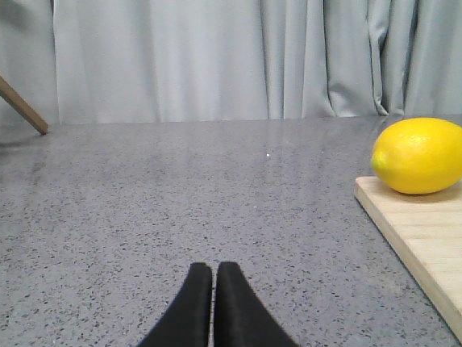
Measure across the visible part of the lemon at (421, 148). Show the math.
Actual size ≈ 6.4 cm
Endpoints: (421, 118), (421, 193)
Size in the image = 193 − 118 = 75 px
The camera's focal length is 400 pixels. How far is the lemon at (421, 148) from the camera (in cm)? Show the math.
Distance from the camera = focal length × actual size / size in the image = 400 × 6.4 / 75 = 34.1 cm
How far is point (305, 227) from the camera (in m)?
0.340
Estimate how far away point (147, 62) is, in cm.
69.7
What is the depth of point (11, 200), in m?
0.422
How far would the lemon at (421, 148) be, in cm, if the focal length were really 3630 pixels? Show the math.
Distance from the camera = focal length × actual size / size in the image = 3630 × 6.4 / 75 = 309.8 cm
